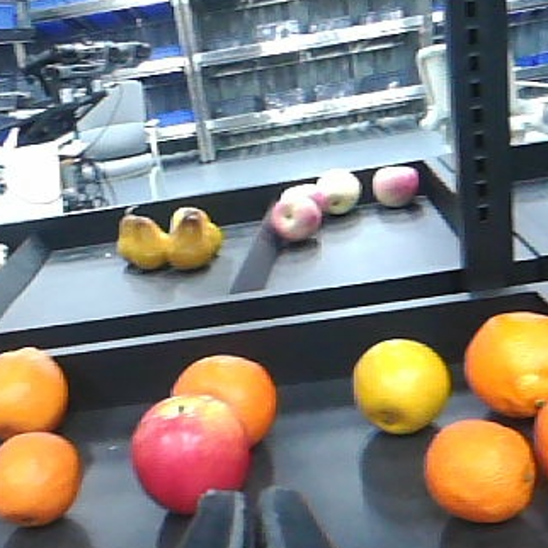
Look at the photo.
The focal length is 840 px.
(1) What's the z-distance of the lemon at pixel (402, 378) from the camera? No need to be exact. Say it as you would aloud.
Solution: Twenty-nine inches.
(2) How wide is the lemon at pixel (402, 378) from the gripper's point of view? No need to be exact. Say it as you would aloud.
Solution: Three inches.
